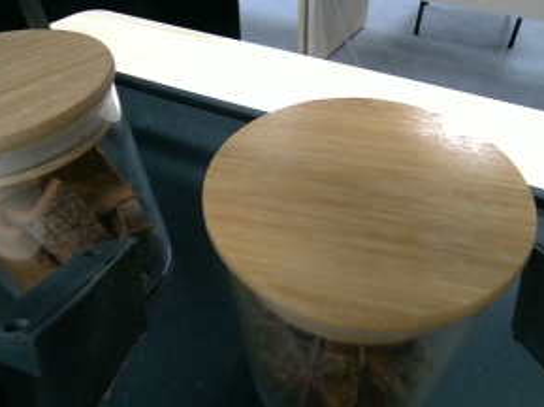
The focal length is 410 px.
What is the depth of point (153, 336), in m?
0.157
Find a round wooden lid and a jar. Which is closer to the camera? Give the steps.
Round wooden lid: at (371, 213), depth ≈ 7.9 cm
Jar: at (14, 149), depth ≈ 10.0 cm
Comparison: 7.9 < 10.0
Answer: round wooden lid
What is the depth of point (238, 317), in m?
0.162
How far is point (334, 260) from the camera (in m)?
0.072
